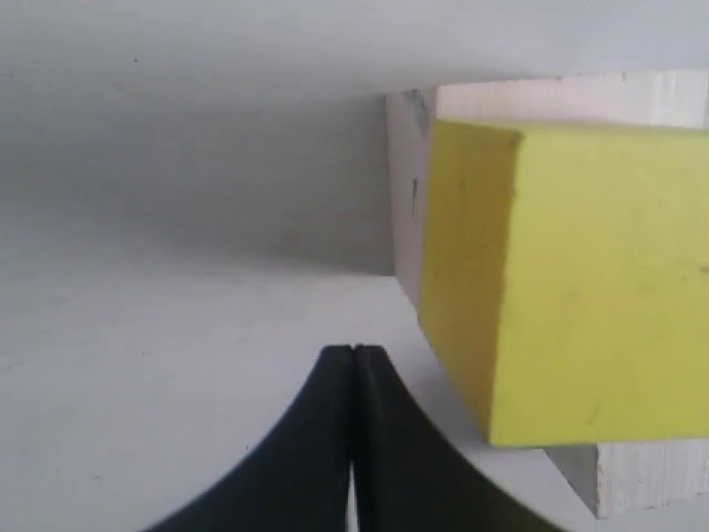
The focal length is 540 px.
Estimate the camera's range to the spot at pixel (377,61). approximately 220 millimetres
Please compare the spot at pixel (79,93) and the spot at pixel (400,398) and say which is nearer to the camera. the spot at pixel (400,398)
Kindly provide the distance between the spot at pixel (598,236) and the spot at pixel (667,483). approximately 186 millimetres
Find the distance between the spot at pixel (556,487) and the spot at pixel (400,398). approximately 229 millimetres
Please report the distance between the lens and the spot at pixel (352,126). approximately 224 millimetres
Compute the norm of the vector from the spot at pixel (79,93) to the spot at pixel (352,126). approximately 106 millimetres
